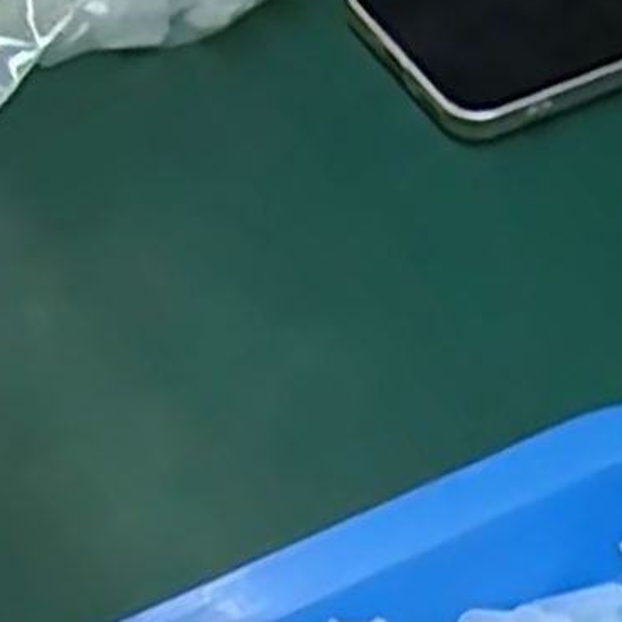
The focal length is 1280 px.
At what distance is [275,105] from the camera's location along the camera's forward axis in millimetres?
360

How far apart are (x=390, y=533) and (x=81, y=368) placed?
95 mm

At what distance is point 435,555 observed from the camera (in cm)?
23.1

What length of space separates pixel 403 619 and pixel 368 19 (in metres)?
0.189

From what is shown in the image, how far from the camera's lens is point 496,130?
1.104 feet

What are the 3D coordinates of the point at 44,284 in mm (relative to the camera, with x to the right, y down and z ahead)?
(-64, -7, 311)

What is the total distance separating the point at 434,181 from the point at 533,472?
0.122 m

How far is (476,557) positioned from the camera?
0.766 feet

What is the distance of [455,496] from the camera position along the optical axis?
0.766ft

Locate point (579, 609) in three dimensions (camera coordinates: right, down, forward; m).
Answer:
(0.049, 0.055, 0.236)

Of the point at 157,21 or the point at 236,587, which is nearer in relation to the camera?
the point at 236,587

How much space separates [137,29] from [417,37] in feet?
0.261

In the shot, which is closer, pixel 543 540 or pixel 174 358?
pixel 543 540

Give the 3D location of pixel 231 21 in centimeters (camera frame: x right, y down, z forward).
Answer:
(-2.3, -8.5, 37.3)

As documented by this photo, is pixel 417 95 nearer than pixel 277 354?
No

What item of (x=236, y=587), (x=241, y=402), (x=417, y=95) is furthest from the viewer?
(x=417, y=95)

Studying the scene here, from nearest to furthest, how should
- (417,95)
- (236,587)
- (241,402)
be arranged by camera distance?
(236,587), (241,402), (417,95)

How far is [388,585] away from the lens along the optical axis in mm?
229

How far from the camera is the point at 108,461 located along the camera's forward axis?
27.5 centimetres

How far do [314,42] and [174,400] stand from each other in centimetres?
13.5

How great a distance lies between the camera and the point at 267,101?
1.185ft

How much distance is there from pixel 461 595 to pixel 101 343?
0.355 feet

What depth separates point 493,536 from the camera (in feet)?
0.766
